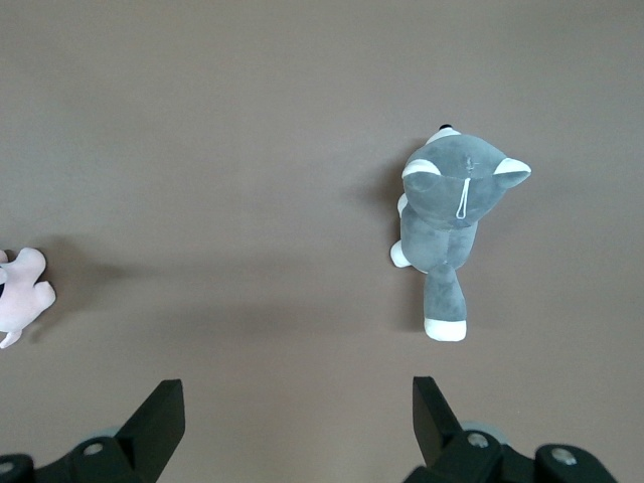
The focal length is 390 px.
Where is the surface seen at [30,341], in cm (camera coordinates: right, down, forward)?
(-46.3, 15.5, 60.8)

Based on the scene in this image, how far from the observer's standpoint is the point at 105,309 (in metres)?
0.603

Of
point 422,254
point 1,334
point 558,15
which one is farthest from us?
point 1,334

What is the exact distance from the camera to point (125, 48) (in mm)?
564

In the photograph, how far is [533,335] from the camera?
605mm

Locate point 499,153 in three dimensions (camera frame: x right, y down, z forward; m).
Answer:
(0.198, -0.102, 0.438)

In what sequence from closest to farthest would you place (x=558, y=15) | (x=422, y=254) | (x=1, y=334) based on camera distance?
(x=422, y=254) < (x=558, y=15) < (x=1, y=334)

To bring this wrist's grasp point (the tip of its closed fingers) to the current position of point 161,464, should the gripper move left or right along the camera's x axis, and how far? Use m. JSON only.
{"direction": "left", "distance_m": 0.043}

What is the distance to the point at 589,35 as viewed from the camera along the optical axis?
0.560 m

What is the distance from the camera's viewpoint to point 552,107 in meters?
0.571

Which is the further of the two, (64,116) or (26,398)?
(26,398)

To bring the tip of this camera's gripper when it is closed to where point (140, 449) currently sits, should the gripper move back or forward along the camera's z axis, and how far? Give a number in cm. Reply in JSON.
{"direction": "back", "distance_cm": 4.8}

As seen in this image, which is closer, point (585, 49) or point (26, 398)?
point (585, 49)

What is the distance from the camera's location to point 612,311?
60.1 centimetres

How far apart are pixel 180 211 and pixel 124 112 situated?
0.168 metres

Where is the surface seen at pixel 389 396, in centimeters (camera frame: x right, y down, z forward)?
(10.4, 24.4, 61.6)

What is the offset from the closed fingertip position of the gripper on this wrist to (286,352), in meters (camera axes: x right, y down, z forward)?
(-0.049, 0.112, 0.446)

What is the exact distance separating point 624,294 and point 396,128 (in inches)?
17.20

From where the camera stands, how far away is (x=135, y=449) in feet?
0.373

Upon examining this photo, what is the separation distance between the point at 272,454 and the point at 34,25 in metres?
0.741

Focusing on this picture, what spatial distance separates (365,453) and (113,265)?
498mm

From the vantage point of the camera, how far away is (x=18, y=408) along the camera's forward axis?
619 mm

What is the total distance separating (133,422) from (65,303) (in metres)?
0.597

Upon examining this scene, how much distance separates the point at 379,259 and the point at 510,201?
0.215 meters

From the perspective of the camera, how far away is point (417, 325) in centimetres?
60.5

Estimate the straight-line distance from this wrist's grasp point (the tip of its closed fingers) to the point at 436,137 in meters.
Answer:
0.402
